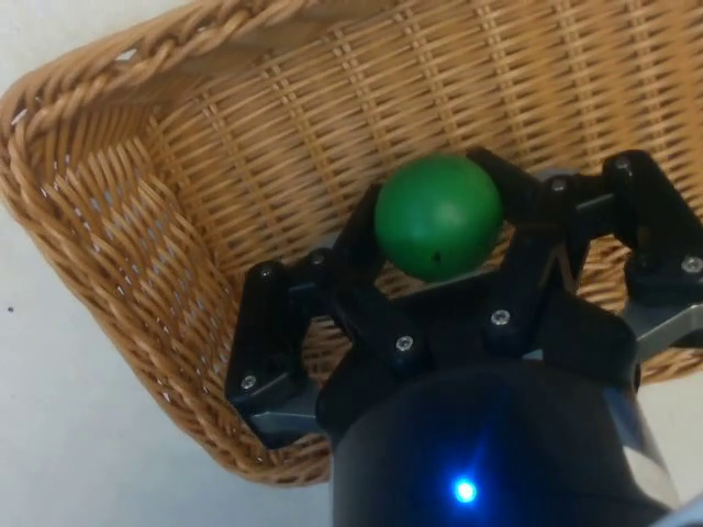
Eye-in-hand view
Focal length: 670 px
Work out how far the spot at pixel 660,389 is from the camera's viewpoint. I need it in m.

0.341 metres.

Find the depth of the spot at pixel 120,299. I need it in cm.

23.9 centimetres.

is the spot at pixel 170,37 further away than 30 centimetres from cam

No.

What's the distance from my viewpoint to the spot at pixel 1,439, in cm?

36.3 centimetres.

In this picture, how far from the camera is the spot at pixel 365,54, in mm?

244 millimetres.

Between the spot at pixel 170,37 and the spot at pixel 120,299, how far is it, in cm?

9.4 centimetres.

